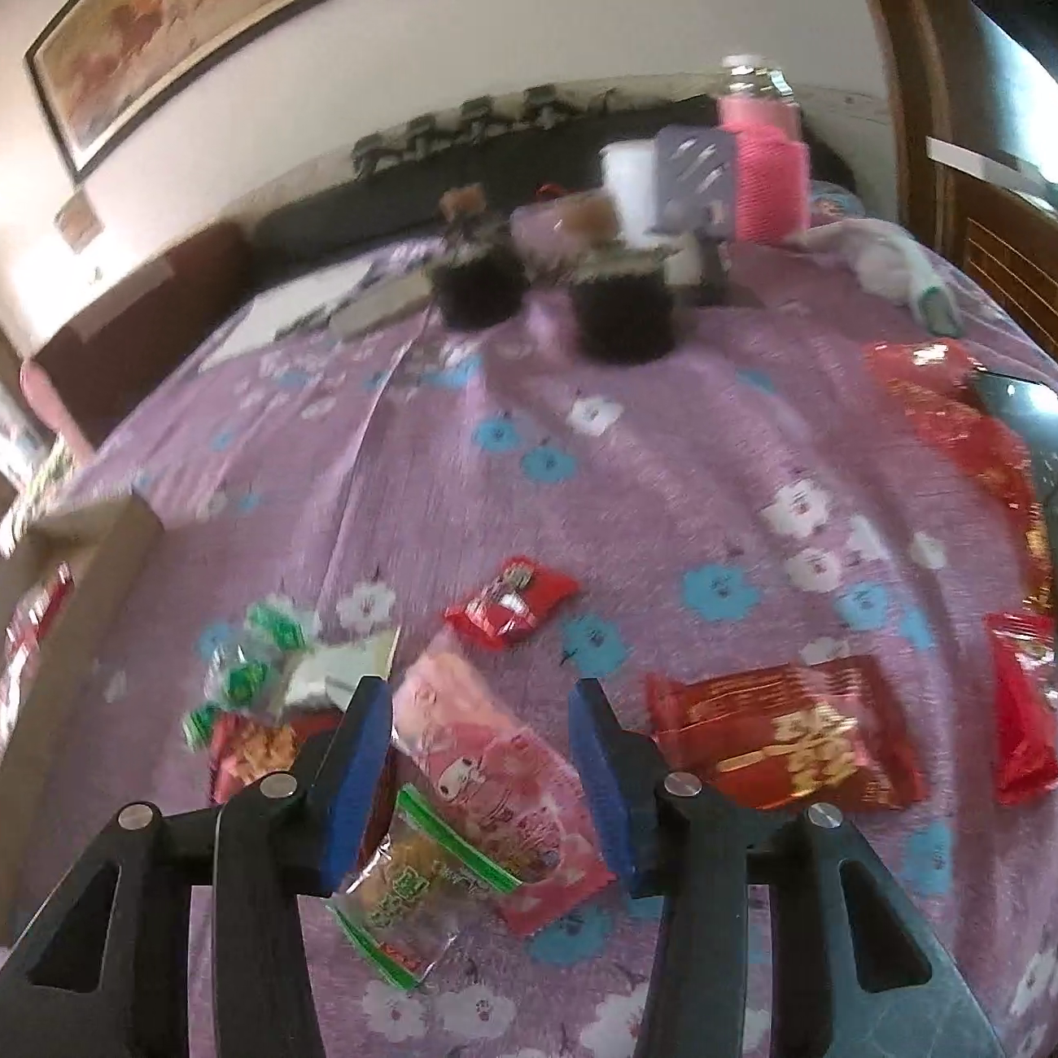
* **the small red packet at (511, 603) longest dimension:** 0.039 meters
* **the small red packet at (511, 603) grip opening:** 0.023 meters
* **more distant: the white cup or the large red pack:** The white cup
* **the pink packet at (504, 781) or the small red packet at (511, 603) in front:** The pink packet
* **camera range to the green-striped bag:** 0.112 meters
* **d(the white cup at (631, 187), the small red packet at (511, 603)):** 0.294 meters
